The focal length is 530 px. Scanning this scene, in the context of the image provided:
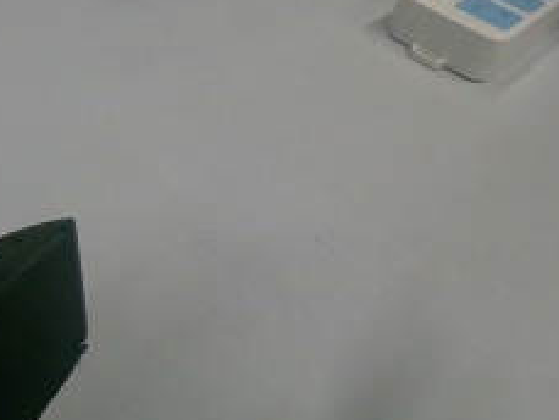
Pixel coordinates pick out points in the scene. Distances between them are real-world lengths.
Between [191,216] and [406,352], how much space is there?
90 millimetres

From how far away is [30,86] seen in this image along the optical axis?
232mm

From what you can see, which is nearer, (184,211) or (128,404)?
(128,404)

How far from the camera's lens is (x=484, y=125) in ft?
0.915

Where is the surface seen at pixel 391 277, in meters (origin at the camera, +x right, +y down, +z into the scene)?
(0.041, 0.025, 0.195)

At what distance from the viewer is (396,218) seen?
0.217 m

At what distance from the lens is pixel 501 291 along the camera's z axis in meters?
0.201

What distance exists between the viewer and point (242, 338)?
0.167 meters

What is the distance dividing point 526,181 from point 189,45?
18.3 centimetres

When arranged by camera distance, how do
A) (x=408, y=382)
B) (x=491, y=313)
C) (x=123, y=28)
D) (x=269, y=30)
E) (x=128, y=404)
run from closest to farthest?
(x=128, y=404), (x=408, y=382), (x=491, y=313), (x=123, y=28), (x=269, y=30)

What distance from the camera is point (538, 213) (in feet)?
0.778

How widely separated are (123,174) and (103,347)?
7.4cm

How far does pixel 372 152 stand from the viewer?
245 millimetres

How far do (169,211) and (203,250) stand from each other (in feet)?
0.072

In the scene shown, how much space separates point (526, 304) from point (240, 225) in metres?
0.111

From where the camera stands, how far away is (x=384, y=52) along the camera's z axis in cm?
31.4

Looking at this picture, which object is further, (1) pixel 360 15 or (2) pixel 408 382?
(1) pixel 360 15

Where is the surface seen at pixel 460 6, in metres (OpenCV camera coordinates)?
(0.107, -0.121, 0.311)

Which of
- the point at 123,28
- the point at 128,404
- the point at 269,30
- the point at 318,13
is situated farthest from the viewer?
the point at 318,13

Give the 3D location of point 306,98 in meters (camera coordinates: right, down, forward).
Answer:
(0.014, -0.056, 0.265)

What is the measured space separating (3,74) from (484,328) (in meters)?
0.224

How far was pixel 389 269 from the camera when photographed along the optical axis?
0.648 ft
